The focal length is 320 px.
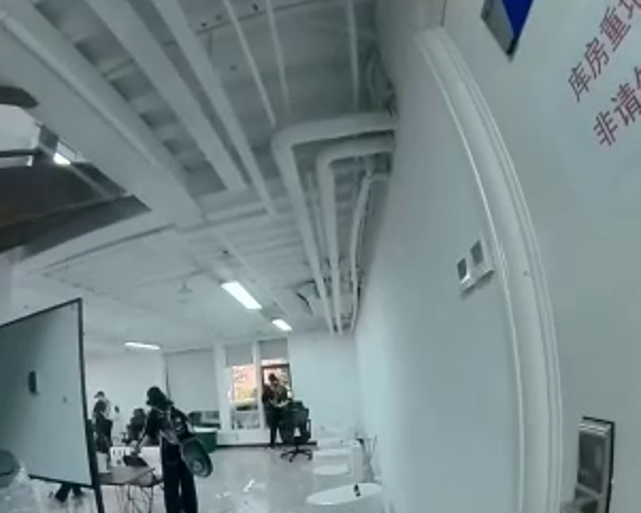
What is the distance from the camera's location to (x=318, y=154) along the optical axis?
1.612 metres

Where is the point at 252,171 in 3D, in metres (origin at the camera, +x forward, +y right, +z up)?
(1.624, -0.321, 0.430)

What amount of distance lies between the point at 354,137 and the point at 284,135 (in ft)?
1.117

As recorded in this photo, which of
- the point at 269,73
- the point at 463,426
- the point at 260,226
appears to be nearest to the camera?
the point at 463,426

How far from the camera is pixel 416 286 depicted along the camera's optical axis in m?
1.498

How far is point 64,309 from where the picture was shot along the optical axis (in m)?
1.224

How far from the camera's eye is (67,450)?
98.6 cm

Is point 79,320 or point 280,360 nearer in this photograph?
point 79,320

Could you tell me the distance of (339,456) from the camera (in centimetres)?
356.0

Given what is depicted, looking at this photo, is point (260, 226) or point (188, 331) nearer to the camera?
point (260, 226)

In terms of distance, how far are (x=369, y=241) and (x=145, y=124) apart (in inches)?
72.08

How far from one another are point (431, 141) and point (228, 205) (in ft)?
4.606

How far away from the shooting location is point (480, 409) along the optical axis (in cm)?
80.1

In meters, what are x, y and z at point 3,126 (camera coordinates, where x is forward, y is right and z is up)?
(2.023, -2.545, 1.368)

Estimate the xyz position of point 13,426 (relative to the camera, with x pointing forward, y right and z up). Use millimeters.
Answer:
(1063, -1642, -809)

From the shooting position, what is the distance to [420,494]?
55.21 inches

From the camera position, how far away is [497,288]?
28.60 inches

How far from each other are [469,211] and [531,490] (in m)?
0.640

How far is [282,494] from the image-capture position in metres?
3.194

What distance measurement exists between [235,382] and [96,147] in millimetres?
3892

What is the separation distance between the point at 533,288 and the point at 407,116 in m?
0.878

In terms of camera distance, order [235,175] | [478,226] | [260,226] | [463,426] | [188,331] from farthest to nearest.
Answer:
1. [188,331]
2. [260,226]
3. [235,175]
4. [463,426]
5. [478,226]
